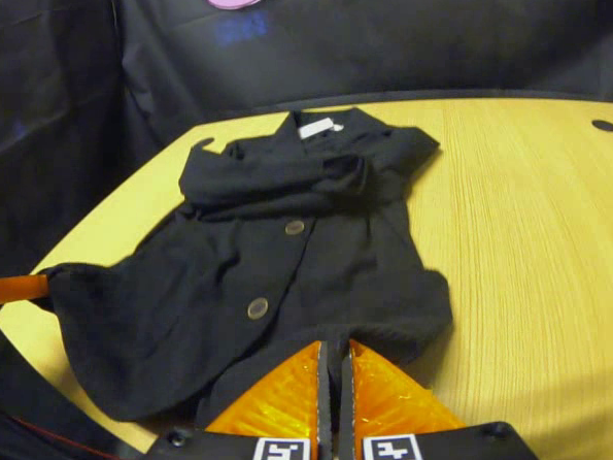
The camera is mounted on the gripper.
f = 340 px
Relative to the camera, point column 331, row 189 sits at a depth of 366 mm.
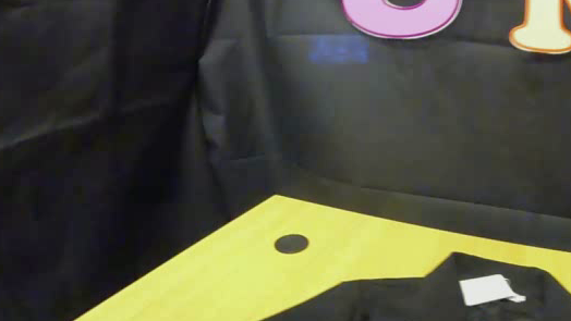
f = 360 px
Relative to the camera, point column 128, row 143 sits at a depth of 762 mm.
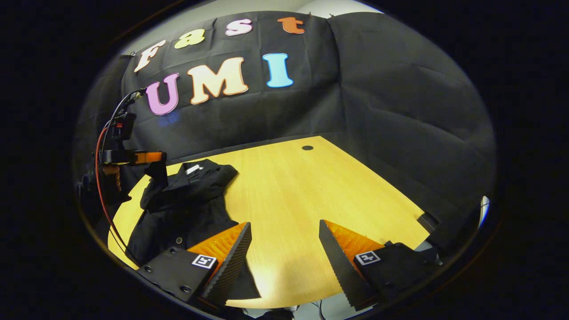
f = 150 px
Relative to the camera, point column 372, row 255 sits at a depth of 66 mm.
